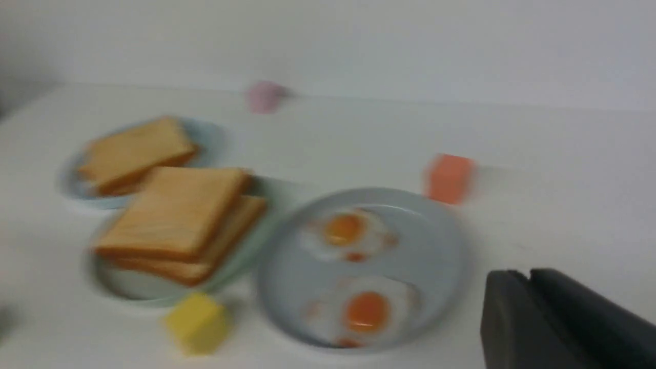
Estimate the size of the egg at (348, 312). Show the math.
Real span ≈ 9.4 cm
Edges: (303, 317), (418, 305)
Apparent span = √((418 - 303)² + (317 - 305)²) = 116 px
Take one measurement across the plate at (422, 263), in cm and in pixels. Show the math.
Real span ≈ 18.0 cm
Edges: (257, 271), (462, 271)
Apparent span = 462 - 257 = 205 px
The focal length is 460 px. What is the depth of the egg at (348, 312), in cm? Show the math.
Distance from the camera = focal length × real span / apparent span = 460 × 9.4 / 116 = 37.3 cm
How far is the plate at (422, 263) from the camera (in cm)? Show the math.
Distance from the camera = focal length × real span / apparent span = 460 × 18.0 / 205 = 40.4 cm
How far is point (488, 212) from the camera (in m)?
0.451
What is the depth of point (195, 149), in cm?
58.8
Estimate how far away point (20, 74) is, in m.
0.891
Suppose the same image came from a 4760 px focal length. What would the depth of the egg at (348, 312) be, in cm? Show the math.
Distance from the camera = focal length × real span / apparent span = 4760 × 9.4 / 116 = 385.7 cm
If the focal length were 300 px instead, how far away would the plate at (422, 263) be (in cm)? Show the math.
Distance from the camera = focal length × real span / apparent span = 300 × 18.0 / 205 = 26.3 cm
